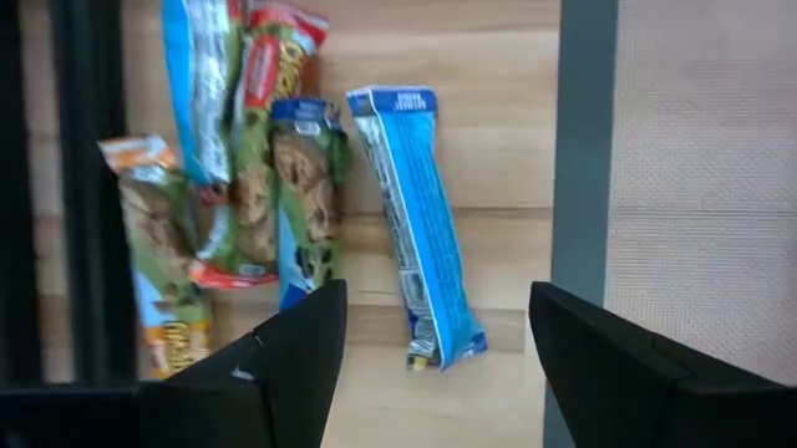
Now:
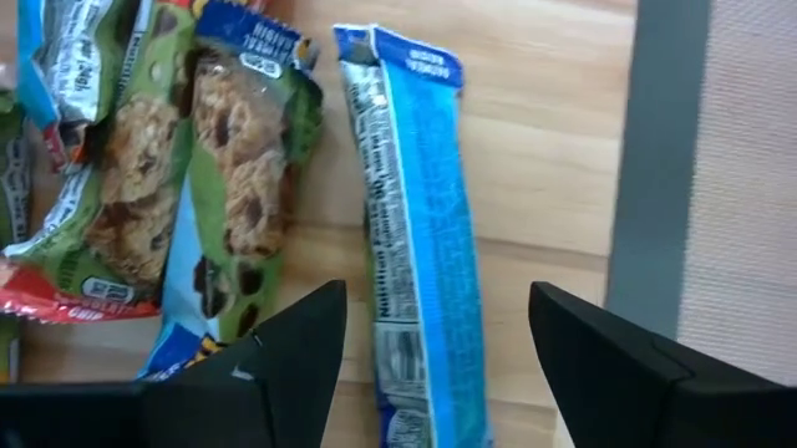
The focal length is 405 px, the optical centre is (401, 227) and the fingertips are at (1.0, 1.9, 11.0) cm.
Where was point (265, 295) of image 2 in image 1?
[335, 262]
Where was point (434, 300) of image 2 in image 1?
[428, 254]
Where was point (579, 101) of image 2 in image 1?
[522, 103]
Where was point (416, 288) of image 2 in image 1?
[415, 249]
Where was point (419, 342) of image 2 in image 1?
[422, 279]
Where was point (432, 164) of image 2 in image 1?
[417, 173]
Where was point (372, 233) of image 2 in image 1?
[389, 219]
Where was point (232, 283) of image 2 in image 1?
[315, 258]
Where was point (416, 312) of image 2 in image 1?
[418, 263]
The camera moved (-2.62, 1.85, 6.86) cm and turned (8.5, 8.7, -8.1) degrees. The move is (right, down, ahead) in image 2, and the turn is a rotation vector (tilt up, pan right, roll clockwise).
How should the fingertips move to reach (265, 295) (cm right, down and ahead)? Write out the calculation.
Match in image 1: (335, 262)
Lens distortion: small
Corrected for the turn = (335, 262) rotated by (-8.5, -8.7, 8.1) degrees = (258, 311)
Parallax in y = 311 − 295 = 16 px
Pixels from centre = 311 − 227 = 84 px
Depth = (focal length × move down − pixels from centre × move ahead) / parallax = (405 × 1.85 − 84 × 6.86) / 16 = (749.25 − 576.24) / 16 = 173.01 / 16 = 10.8 cm
Right of the camera = (x − centre x) × depth / focal length = (265 − 401) × 10.8 / 405 = -3.6 cm
Down from the camera = (y − centre y) × depth / focal length = (295 − 227) × 10.8 / 405 = 1.8 cm
Offset = (right, down, depth) − fingertips = (-3.6, 1.8, 10.8) − (1.0, 1.9, 11.0) = (-4.6, -0.1, -0.2) cm
Is that point where the fingertips would close? maybe
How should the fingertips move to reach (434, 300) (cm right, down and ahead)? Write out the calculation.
Match in image 1: (428, 254)
Lens distortion: small
Corrected for the turn = (428, 254) rotated by (-8.5, -8.7, 8.1) degrees = (358, 315)
Parallax in x = 358 − 434 = -76 px
Pixels from centre = 358 − 401 = -43 px
Depth = (focal length × move right − pixels from centre × move ahead) / parallax = (405 × (-2.62) − (-43) × 6.86) / (-76) = (-1061.1 − (-294.98)) / (-76) = -766.12 / (-76) = 10.1 cm
Right of the camera = (x − centre x) × depth / focal length = (434 − 401) × 10.1 / 405 = 0.8 cm
Down from the camera = (y − centre y) × depth / focal length = (300 − 227) × 10.1 / 405 = 1.8 cm
Offset = (right, down, depth) − fingertips = (0.8, 1.8, 10.1) − (1.0, 1.9, 11.0) = (-0.2, -0.1, -0.9) cm
Is that point where the fingertips would close? yes
